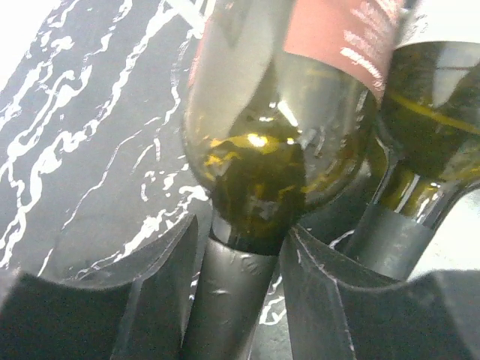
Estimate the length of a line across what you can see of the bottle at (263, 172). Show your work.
Real size ≈ 6.2 cm
Edges: (187, 156), (342, 189)
Apparent size = √((342 - 187)² + (189 - 156)²) = 158 px
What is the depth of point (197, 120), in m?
0.107
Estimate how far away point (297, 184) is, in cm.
10.7
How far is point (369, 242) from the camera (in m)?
0.125
